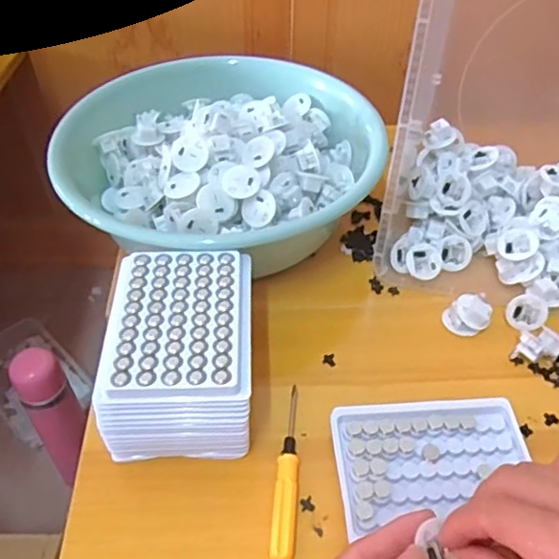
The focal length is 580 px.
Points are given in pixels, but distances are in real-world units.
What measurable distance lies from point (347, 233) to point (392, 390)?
174 millimetres

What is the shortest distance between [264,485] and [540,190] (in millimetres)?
366

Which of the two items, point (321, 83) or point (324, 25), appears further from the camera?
point (324, 25)

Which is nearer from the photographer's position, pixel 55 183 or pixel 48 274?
pixel 55 183

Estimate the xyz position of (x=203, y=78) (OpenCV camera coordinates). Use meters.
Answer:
(-0.076, -0.201, 0.581)

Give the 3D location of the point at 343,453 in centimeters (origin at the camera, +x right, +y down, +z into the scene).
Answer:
(4.4, 11.9, 40.1)

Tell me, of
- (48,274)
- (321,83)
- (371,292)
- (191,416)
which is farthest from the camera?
(48,274)

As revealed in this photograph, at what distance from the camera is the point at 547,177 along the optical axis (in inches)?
21.12

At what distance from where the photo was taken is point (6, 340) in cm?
99.8

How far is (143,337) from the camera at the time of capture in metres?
0.38

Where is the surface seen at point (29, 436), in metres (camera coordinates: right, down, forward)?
(-0.391, 0.246, 0.911)

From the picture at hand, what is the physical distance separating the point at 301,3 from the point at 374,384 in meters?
0.56

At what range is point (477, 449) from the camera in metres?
0.40

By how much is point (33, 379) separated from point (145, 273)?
0.38 meters

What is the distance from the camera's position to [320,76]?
57.2 cm

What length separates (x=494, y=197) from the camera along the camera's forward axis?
1.761 feet

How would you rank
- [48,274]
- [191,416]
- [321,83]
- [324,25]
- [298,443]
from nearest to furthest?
[191,416]
[298,443]
[321,83]
[324,25]
[48,274]

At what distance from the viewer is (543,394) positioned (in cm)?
45.6

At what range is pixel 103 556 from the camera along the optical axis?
0.37 metres

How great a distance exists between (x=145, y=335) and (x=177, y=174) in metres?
0.17

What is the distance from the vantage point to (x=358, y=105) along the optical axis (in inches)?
21.96

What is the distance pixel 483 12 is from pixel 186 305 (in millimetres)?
427

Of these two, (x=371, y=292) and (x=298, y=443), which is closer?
(x=298, y=443)
